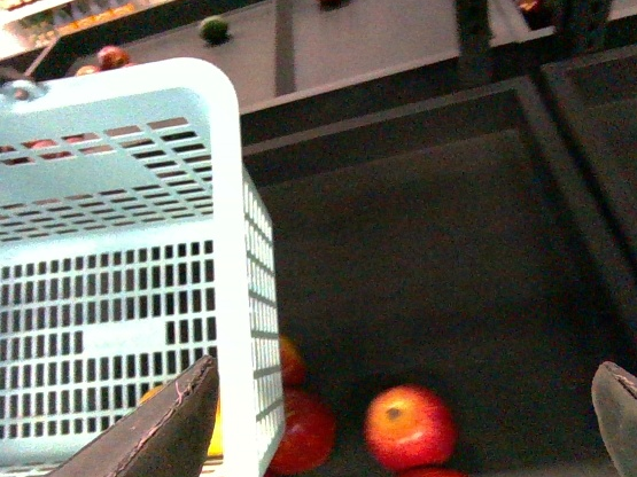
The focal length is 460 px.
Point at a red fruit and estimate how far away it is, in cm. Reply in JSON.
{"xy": [409, 423], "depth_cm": 39.6}
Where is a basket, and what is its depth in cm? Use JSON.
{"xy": [118, 231], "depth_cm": 45.5}
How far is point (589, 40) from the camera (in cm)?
64.9
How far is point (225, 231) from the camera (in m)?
0.248
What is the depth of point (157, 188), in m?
0.378
